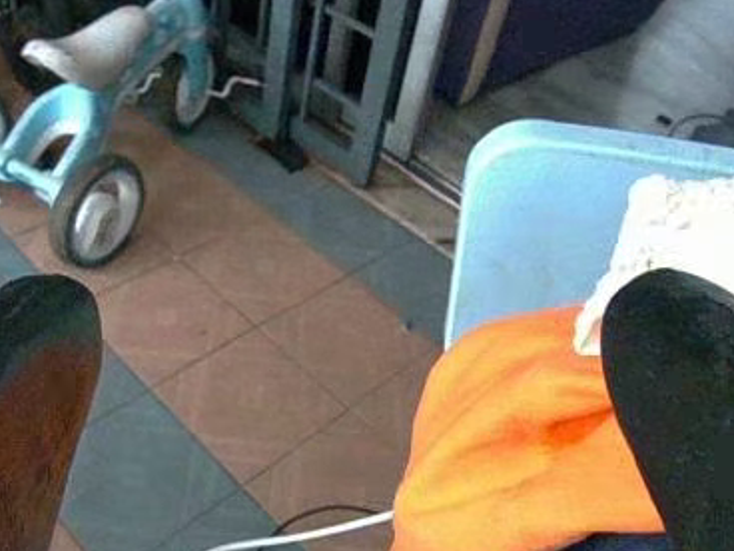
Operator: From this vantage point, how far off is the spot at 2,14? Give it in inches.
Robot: About 53.5 inches.
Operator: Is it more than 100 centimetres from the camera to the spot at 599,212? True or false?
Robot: False.
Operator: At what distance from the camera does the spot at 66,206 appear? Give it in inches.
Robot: About 42.9 inches.
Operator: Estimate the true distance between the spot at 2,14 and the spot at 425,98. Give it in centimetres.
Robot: About 74.3 centimetres.
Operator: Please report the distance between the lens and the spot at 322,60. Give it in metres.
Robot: About 1.383 metres.
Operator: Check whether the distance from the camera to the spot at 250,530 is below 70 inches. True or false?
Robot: True.
